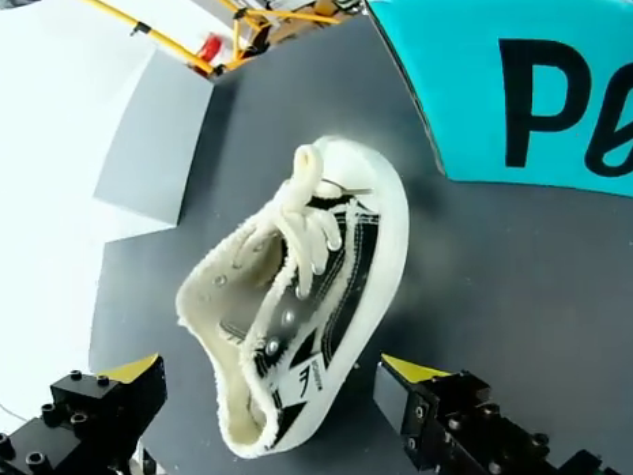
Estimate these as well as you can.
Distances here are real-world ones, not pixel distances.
The straight-line distance between point [185, 149] and point [308, 327] is 38.3 centimeters.
Point [308, 327] appears at a camera distance of 16.4 centimeters.
Between point [447, 132] and point [228, 57], the greater distance from the camera belongs to point [228, 57].
Taking depth into account, point [447, 132] and point [132, 321] are 52.7 centimeters apart.
Point [237, 456] has a depth from the camera of 22.8 centimeters.
The camera sees point [174, 97] at a depth of 39.9 centimeters.
Along the camera's viewing axis, point [185, 149] is 41.8 centimeters out.
From where the picture was taken, point [132, 321] is about 41.9 centimeters away.
